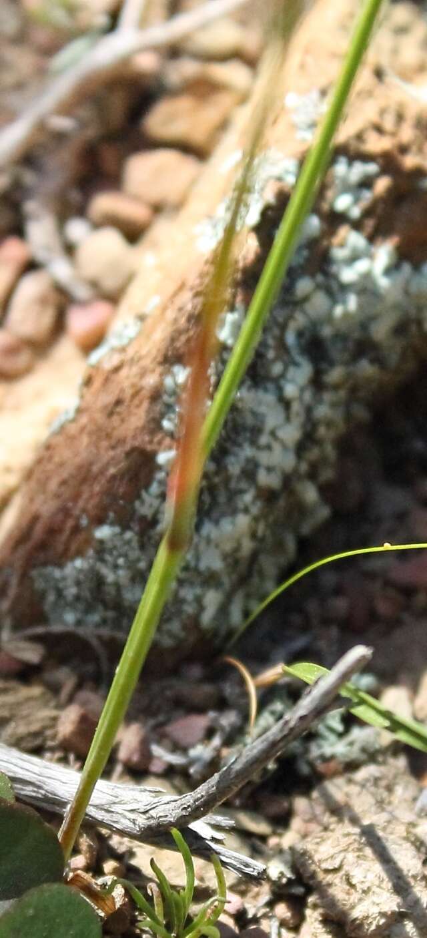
<question>Judging by the image, how wide do you think the rock located at 190,118 is?</question>
<answer>1.5cm</answer>
<question>How long does the rock located at 190,118 measure from end to end?
(A) 2.3cm
(B) 3.7cm</question>
<answer>A</answer>
